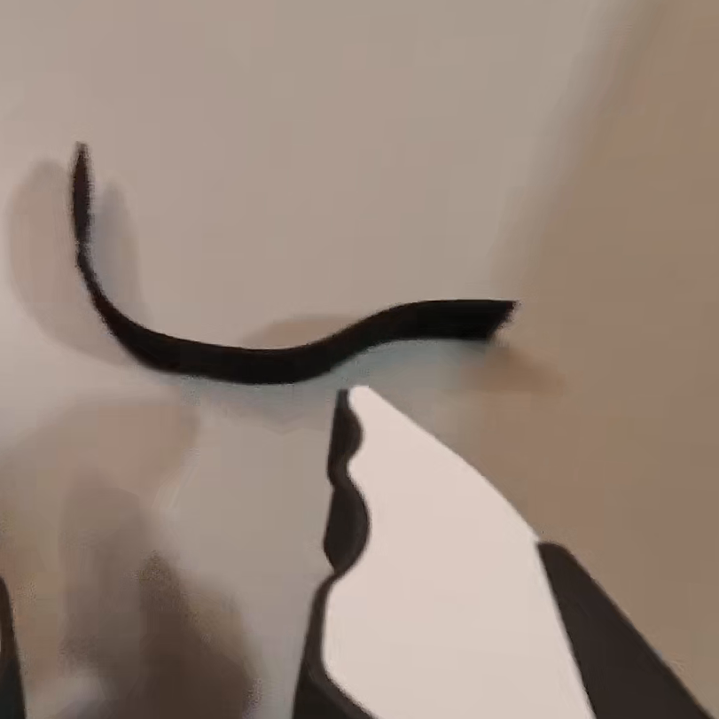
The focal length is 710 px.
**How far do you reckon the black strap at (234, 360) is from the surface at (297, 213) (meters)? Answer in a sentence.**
The black strap at (234, 360) and the surface at (297, 213) are 0.049 meters apart.

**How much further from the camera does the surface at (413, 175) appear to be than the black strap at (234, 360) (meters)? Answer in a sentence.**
Along the optical axis, the surface at (413, 175) is offset behind the black strap at (234, 360) by 0.033 meters.

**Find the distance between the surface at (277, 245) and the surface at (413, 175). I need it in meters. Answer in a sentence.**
The distance of the surface at (277, 245) from the surface at (413, 175) is about 0.041 meters.

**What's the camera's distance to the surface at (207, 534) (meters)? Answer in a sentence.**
The depth of the surface at (207, 534) is 0.166 meters.

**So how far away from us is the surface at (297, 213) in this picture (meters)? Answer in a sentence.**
Looking through the camera, the surface at (297, 213) is about 0.201 meters away.

